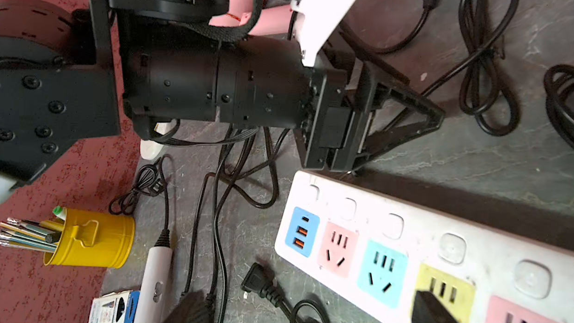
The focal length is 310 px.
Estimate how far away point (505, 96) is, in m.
0.225
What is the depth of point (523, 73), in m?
0.222
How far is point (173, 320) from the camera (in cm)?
8.1
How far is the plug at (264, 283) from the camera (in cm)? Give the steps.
Physical span ≈ 3.8 cm
Edge pixels: (247, 274), (279, 292)
Apparent span = √((279 − 247)² + (292 − 274)²) = 37 px
Depth = focal length × physical span ÷ apparent span = 310 × 3.8 ÷ 37 = 31.8 cm
